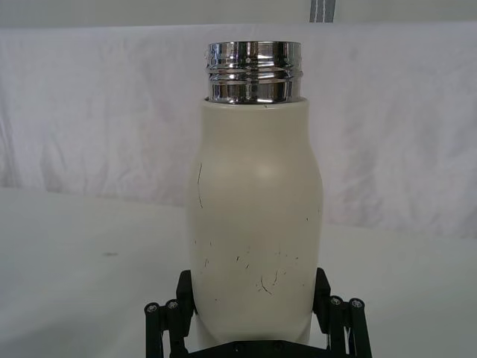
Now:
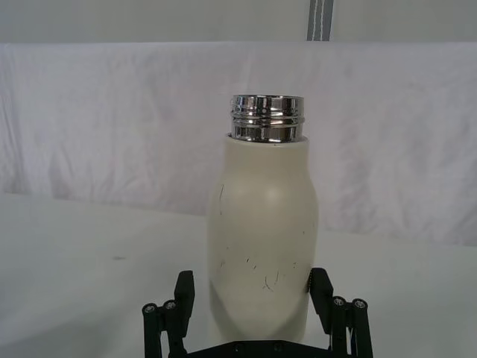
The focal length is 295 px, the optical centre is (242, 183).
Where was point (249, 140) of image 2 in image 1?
[231, 102]
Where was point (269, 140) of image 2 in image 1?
[257, 101]
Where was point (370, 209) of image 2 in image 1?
[375, 202]
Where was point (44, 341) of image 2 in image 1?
[17, 343]
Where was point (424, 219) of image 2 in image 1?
[433, 212]
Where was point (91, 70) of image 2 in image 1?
[81, 57]
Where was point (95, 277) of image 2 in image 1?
[81, 272]
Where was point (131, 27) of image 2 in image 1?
[125, 14]
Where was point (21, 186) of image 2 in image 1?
[12, 180]
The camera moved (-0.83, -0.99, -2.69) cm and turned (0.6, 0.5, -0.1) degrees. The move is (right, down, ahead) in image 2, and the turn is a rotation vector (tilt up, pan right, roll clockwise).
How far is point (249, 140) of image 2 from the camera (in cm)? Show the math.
In image 1: (231, 102)
Lens distortion: small
Without the rotation = (231, 102) rotated by (-0.6, -0.5, 0.1) degrees = (229, 105)
Shift in y = 105 - 140 = -35 px
Pixels from centre = 105 - 183 = -78 px
Depth = (focal length * move down - pixels from centre * move ahead) / shift = (295 * (-0.99) - (-78) * (-2.69)) / (-35) = (-292.05 - 209.82) / (-35) = -501.87 / (-35) = 14.3 cm
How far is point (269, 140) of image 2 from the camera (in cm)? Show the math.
In image 1: (257, 101)
Lens distortion: small
Without the rotation = (257, 101) rotated by (-0.6, -0.5, 0.1) degrees = (255, 104)
Shift in y = 104 - 140 = -36 px
Pixels from centre = 104 - 183 = -79 px
Depth = (focal length * move down - pixels from centre * move ahead) / shift = (295 * (-0.99) - (-79) * (-2.69)) / (-36) = (-292.05 - 212.51) / (-36) = -504.56 / (-36) = 14.0 cm
